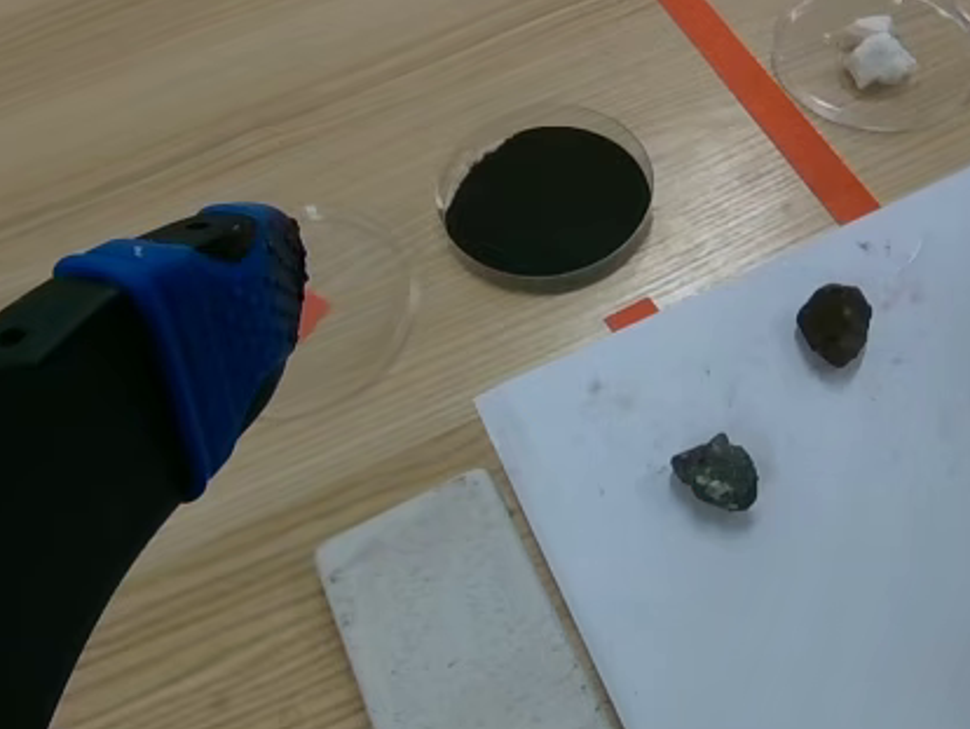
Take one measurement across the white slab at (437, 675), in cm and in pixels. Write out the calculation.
Physical size ≈ 6.0 cm
Edge pixels: (368, 709), (556, 619)
Apparent size = √((556 − 368)² + (709 − 619)²) = 208 px
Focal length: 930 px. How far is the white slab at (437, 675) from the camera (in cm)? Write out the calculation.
Depth = focal length × physical size / apparent size = 930 × 6.0 / 208 = 26.8 cm
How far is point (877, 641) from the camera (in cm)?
28.0
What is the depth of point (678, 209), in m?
0.38
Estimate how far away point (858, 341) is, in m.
0.33
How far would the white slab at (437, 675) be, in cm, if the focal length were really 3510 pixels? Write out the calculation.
Depth = focal length × physical size / apparent size = 3510 × 6.0 / 208 = 101.2 cm
